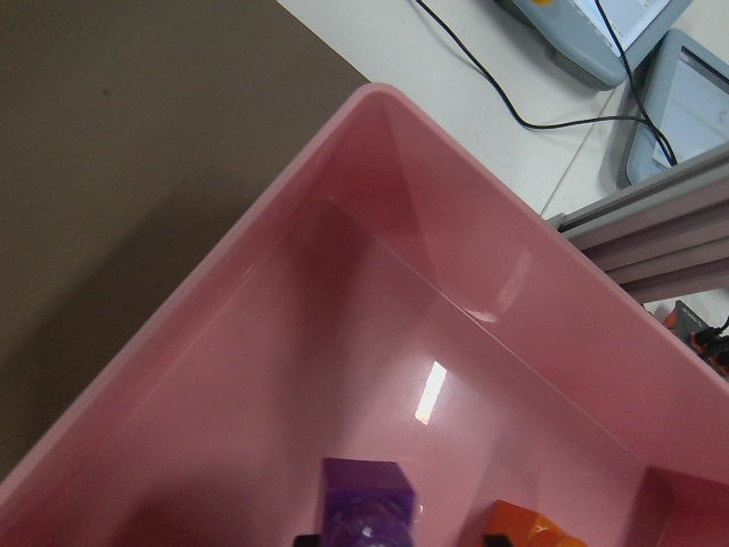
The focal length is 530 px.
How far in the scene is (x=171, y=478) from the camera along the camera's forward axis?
0.814ft

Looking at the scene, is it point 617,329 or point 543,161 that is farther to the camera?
point 543,161

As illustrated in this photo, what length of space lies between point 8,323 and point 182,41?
176 mm

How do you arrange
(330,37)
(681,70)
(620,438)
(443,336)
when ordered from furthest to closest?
(681,70), (330,37), (620,438), (443,336)

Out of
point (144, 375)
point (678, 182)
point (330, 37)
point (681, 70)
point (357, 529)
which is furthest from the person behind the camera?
point (681, 70)

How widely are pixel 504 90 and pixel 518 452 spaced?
1.149 ft

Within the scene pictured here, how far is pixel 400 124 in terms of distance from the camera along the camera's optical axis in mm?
225

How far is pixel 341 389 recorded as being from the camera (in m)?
0.28

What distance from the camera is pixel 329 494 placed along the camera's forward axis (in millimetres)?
195

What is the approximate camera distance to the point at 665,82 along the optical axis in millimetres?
543

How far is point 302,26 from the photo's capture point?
12.87 inches

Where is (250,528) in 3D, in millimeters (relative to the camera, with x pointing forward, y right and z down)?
(255, -55, 121)

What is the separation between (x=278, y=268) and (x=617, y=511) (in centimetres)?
25.4

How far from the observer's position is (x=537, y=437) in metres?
0.32

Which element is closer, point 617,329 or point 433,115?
point 617,329

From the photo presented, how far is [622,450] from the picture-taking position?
33.5 centimetres

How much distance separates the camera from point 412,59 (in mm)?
485

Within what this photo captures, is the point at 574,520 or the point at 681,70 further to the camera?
the point at 681,70

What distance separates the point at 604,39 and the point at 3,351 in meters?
0.56

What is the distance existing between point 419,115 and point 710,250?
0.15 m

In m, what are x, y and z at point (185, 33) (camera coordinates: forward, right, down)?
(0.302, -0.103, -0.139)

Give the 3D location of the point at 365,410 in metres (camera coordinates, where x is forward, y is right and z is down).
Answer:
(0.285, 0.000, 0.072)

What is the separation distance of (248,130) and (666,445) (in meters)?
0.30
